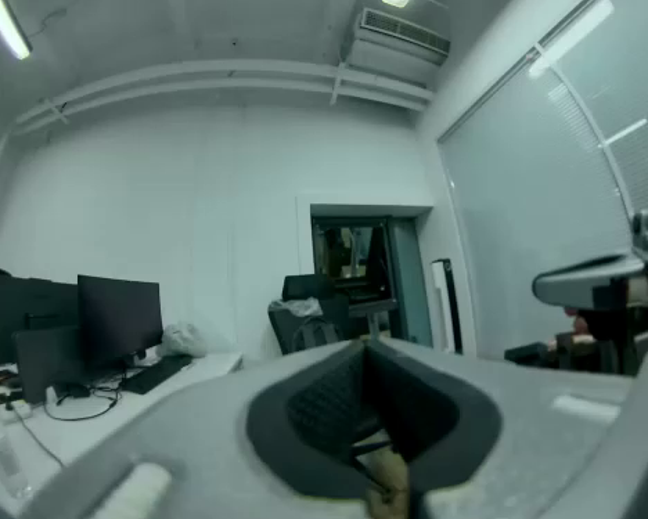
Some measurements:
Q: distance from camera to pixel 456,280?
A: 1.53 m
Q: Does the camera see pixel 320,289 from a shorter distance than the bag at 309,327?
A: no
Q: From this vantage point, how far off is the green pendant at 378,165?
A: green pendant not visible
